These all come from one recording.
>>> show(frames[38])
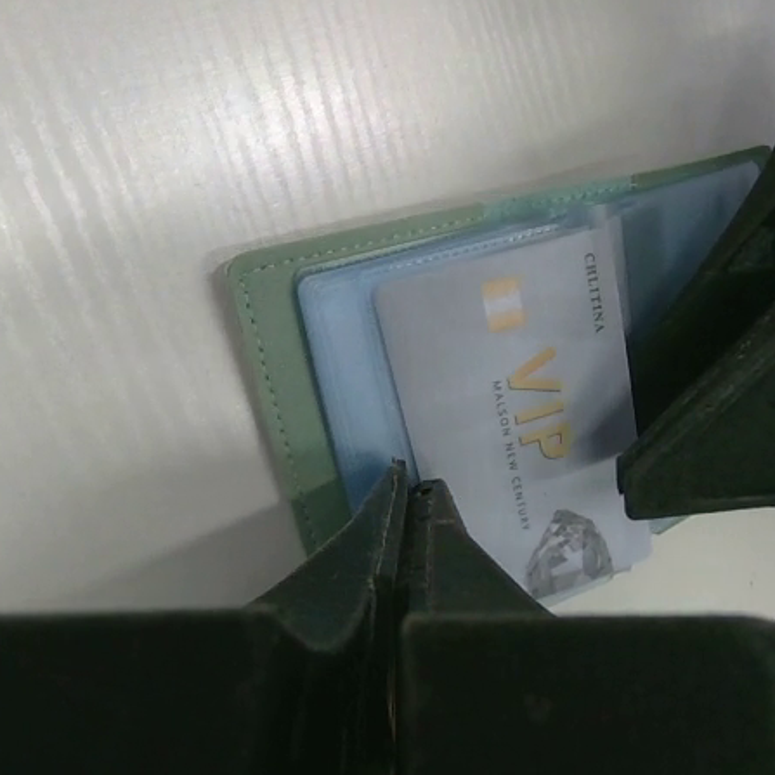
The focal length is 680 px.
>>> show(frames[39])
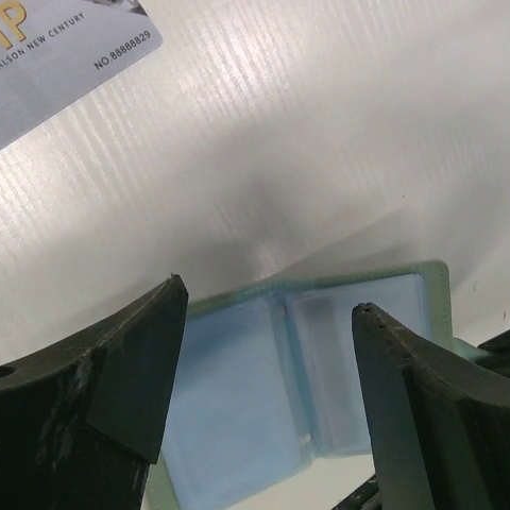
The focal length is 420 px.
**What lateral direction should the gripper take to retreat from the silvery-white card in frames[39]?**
right

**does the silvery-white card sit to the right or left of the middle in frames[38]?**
right

